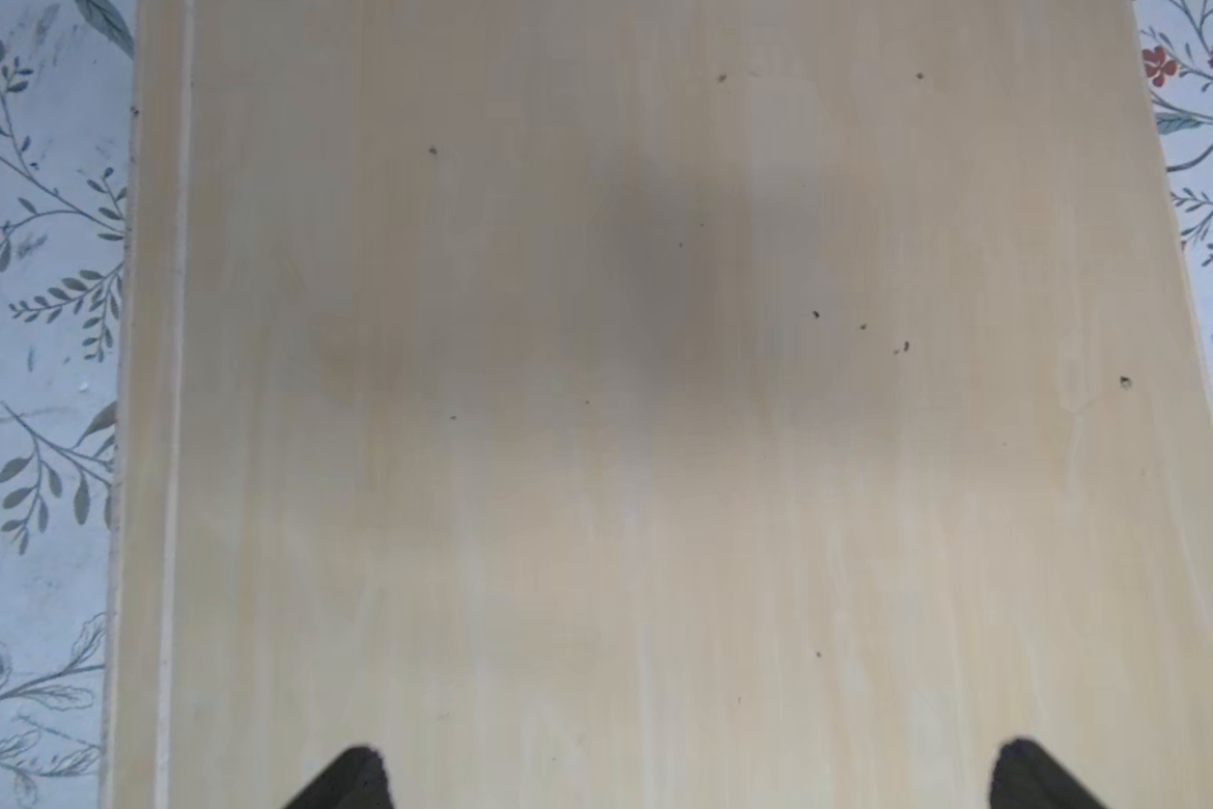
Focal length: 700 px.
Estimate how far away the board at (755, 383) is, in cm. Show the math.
True size ≈ 29.8 cm
Edge pixels: (122, 383), (1205, 383)
Apparent size = 1205 - 122 = 1083 px
Distance from the camera = focal length · true size / apparent size = 700 · 29.8 / 1083 = 19.3 cm
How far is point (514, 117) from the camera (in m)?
0.19
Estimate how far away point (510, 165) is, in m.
0.19
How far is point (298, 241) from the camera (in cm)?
17.3
